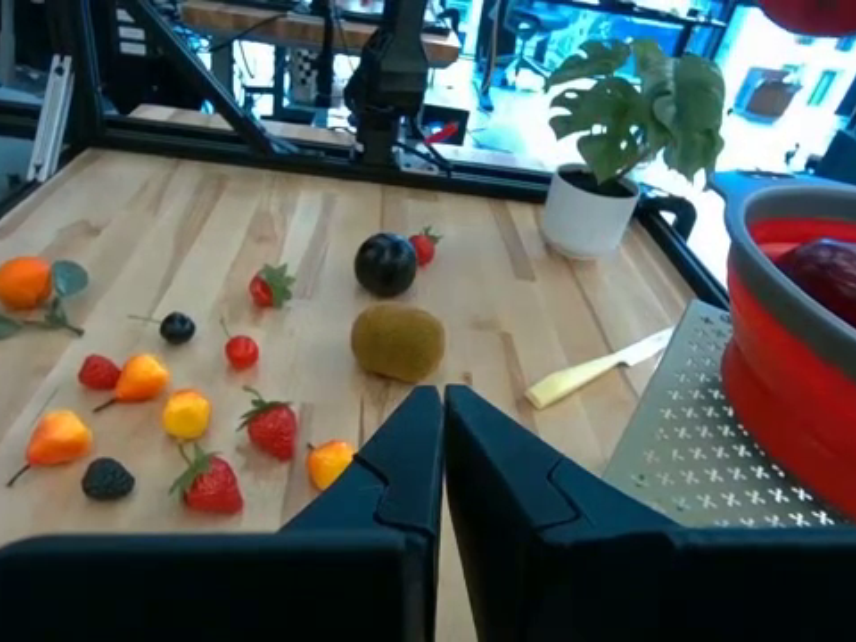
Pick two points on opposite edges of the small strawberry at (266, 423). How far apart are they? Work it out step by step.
Actual size ≈ 3.8 cm
Opposite edges: (240, 420), (297, 427)
Size in pixels = √((297 − 240)² + (427 − 420)²) = 57 px
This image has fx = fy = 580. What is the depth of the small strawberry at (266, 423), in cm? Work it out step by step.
Depth = focal length × actual size / size in pixels = 580 × 3.8 / 57 = 38.7 cm
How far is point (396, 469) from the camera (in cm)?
7.2
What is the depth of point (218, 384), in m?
0.422
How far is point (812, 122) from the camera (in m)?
3.973
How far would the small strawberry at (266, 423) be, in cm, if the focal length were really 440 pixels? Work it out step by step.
Depth = focal length × actual size / size in pixels = 440 × 3.8 / 57 = 29.3 cm
